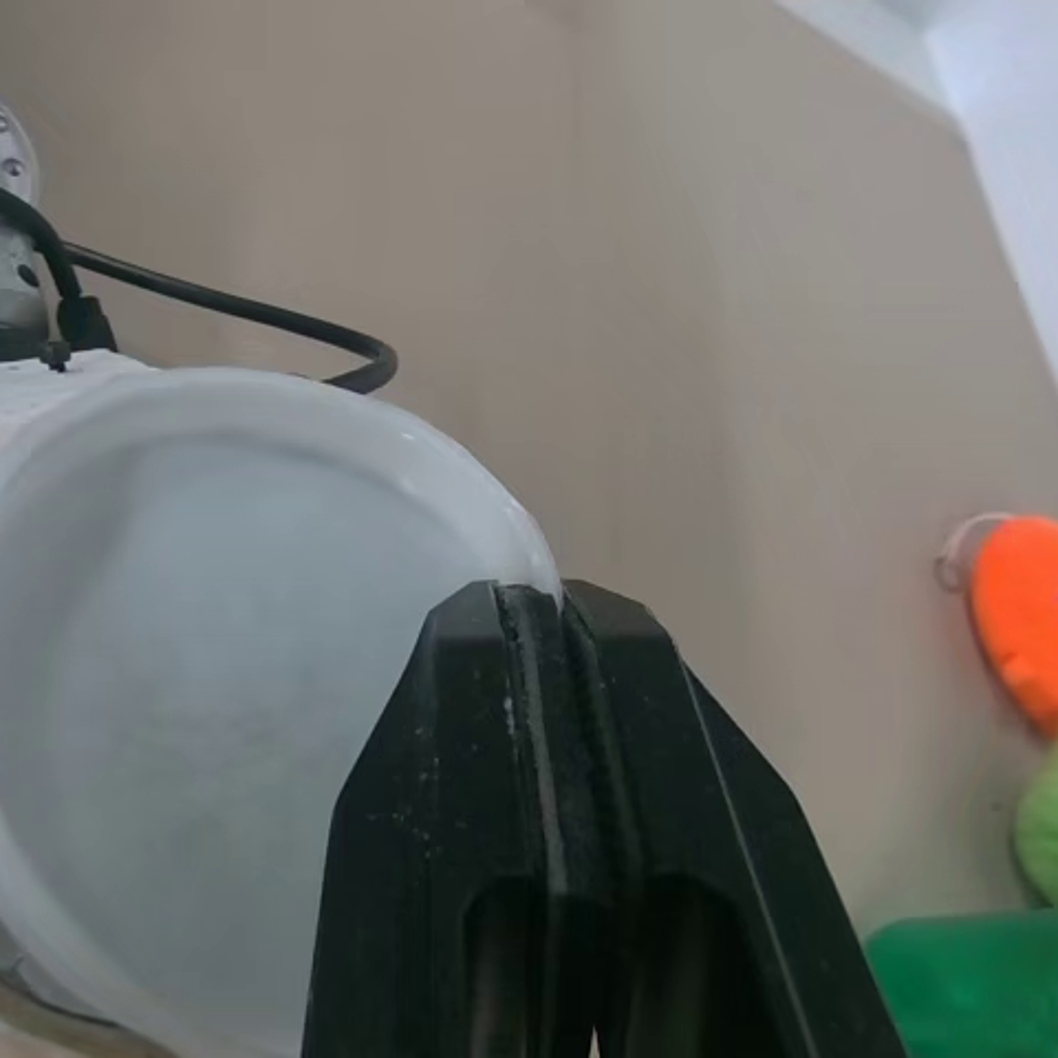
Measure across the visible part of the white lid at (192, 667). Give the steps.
Physical span: about 6.4 cm
Endpoints: (32, 953), (346, 394)
Apparent span = sqrt((346 - 32)^2 + (953 - 394)^2) = 641 px
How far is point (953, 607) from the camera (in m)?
0.42
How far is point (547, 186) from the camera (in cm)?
39.1
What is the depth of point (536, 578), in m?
0.10
